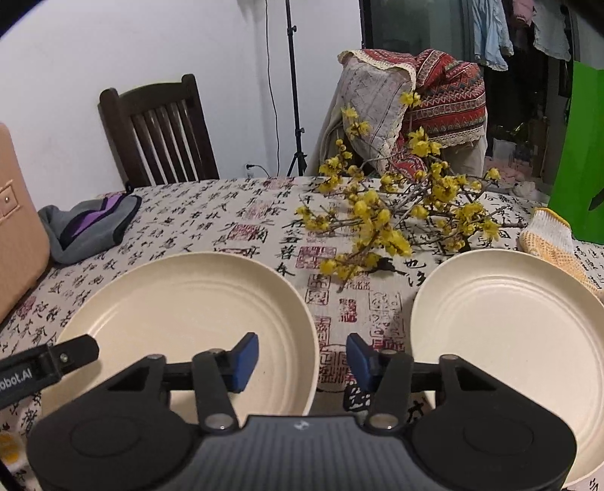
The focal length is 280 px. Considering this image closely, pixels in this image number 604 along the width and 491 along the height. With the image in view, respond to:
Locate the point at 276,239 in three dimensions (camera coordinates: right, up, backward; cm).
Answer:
(-2.7, 3.4, -28.6)

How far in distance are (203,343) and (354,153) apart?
852 mm

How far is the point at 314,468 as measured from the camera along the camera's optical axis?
0.042 meters

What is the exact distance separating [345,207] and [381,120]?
43.3 cm

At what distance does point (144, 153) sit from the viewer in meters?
0.601

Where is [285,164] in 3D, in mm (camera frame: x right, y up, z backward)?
(-104, 640, -1582)

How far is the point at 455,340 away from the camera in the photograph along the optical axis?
6.73 inches

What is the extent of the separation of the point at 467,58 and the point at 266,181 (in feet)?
5.672

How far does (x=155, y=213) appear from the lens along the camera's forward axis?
368mm

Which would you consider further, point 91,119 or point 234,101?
point 234,101

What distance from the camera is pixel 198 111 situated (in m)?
0.787

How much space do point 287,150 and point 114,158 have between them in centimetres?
113.4

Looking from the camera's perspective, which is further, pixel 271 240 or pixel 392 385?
pixel 271 240

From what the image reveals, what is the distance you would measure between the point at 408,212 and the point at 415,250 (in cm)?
3.9

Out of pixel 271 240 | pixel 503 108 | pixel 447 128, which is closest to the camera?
pixel 271 240

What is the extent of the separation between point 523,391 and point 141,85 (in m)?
0.948

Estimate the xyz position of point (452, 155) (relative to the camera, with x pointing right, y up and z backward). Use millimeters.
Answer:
(524, 410, -817)

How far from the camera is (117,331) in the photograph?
18.8cm

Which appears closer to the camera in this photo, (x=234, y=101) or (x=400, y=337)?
(x=400, y=337)

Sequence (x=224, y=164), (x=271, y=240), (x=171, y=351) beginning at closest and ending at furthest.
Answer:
(x=171, y=351) < (x=271, y=240) < (x=224, y=164)

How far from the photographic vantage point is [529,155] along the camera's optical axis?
2.484 meters

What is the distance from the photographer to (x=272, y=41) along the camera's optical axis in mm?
1109

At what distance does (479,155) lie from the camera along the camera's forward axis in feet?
2.573
